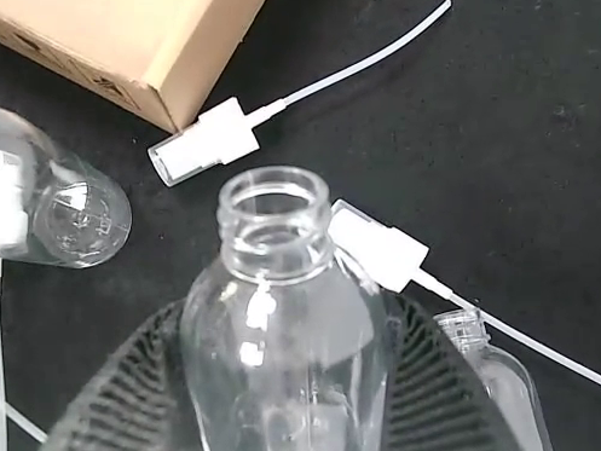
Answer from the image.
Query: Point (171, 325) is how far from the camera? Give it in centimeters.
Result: About 11.9 cm.
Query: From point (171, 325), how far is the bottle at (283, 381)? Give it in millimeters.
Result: About 29 mm.
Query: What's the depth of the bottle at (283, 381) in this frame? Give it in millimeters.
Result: About 106 mm.
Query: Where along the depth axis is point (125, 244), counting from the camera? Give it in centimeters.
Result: About 22.8 cm.
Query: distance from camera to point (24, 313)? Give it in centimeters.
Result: About 22.3 cm.
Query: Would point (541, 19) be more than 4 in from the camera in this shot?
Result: Yes.
